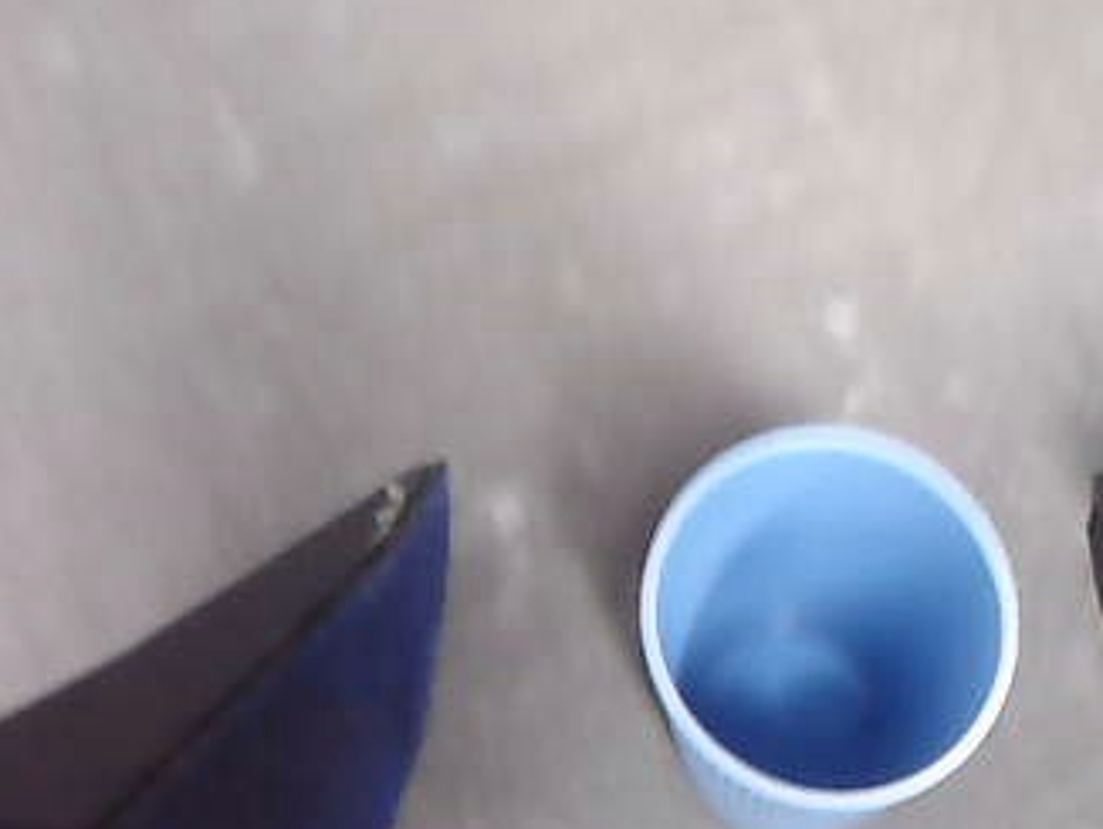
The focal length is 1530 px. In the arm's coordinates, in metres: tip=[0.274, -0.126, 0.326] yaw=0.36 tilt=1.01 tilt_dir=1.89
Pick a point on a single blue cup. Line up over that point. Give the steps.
Single blue cup: at (827, 620)
Spot straight below the gripper: below the image
Error right in the image ~ 0.034 m
Error up in the image ~ 0.109 m
Image right, in the arm's axes = (cos(yaw), sin(yaw)) = (cos(0.36), sin(0.36)) = (0.936, 0.352)
Image up, in the arm's axes = (-sin(yaw), cos(yaw)) = (-0.352, 0.936)
Move = error right * image right + error up * image up = 0.034 * (0.936, 0.352) + 0.109 * (-0.352, 0.936) = (-0.007, 0.114) m
Target = tip + move = (0.274, -0.126) + (-0.007, 0.114) = (0.267, -0.012) m
Length of the move = sqrt((-0.007)**2 + 0.114**2) = 0.114 m
Lined up already (within 0.02 m)? 0.114 >= 0.02, so no
